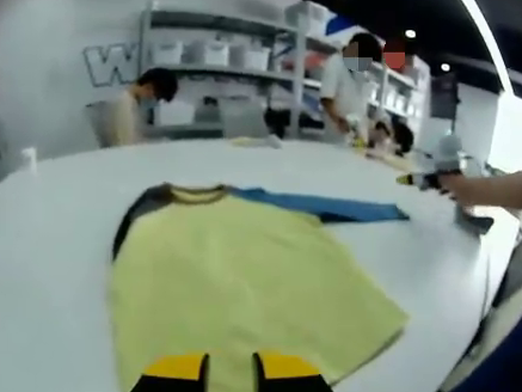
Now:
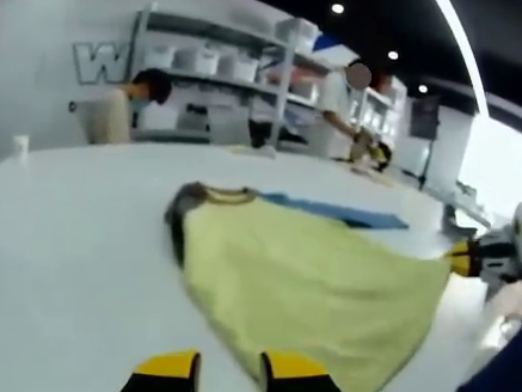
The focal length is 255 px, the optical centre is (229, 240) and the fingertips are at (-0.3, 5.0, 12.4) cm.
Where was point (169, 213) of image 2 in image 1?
[128, 218]
